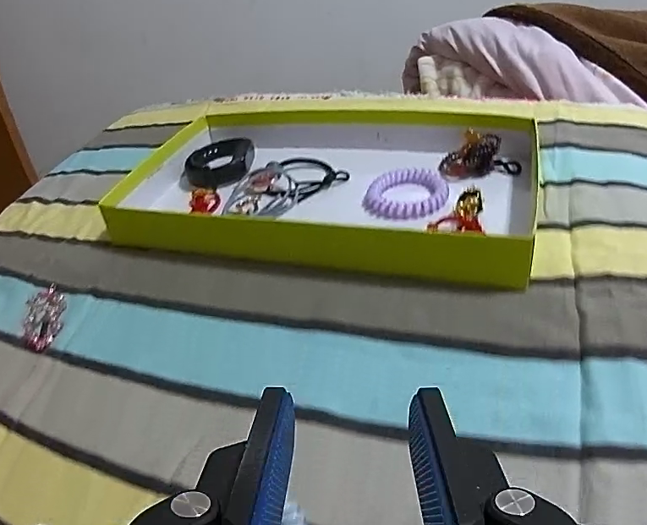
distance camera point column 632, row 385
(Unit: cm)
19.2
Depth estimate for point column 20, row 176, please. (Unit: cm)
101.4
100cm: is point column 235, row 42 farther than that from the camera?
yes
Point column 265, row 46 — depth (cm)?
129.6
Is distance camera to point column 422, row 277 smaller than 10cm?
no
